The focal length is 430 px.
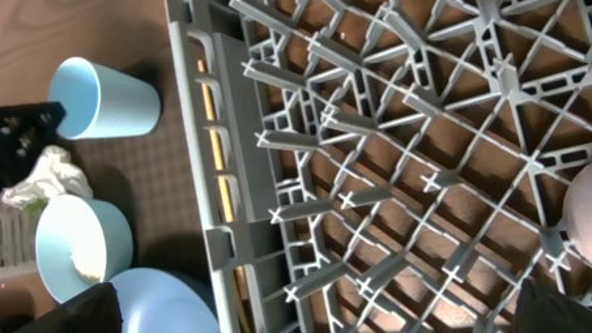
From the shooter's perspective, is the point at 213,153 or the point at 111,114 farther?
the point at 111,114

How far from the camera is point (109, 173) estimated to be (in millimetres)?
504

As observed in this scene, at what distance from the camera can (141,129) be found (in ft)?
1.49

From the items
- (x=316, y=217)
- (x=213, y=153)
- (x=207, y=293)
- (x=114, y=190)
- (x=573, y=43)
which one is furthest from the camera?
(x=114, y=190)

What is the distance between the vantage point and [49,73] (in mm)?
567

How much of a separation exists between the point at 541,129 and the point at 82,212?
1.533 ft

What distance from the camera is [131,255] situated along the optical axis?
474 mm

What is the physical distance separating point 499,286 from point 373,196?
0.376 ft

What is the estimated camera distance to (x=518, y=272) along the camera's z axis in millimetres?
289

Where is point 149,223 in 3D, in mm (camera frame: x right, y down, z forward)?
(-158, 63, 471)

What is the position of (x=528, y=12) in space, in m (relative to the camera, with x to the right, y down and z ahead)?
(0.161, -0.107, 0.281)

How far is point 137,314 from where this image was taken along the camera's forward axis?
0.47 m

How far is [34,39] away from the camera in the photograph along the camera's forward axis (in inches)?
23.01

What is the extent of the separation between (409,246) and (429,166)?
6.4 cm

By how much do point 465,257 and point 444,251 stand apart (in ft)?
0.09

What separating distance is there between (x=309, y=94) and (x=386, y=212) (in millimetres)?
119

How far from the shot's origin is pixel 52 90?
41.6cm

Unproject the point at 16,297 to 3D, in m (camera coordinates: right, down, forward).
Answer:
(-0.380, 0.178, 0.599)

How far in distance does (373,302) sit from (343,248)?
0.05 meters

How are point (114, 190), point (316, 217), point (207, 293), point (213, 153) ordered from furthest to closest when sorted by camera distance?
point (114, 190) → point (207, 293) → point (316, 217) → point (213, 153)

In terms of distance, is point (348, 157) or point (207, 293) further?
point (207, 293)

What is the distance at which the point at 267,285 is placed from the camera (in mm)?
346

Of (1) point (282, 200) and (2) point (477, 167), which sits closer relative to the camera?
(2) point (477, 167)
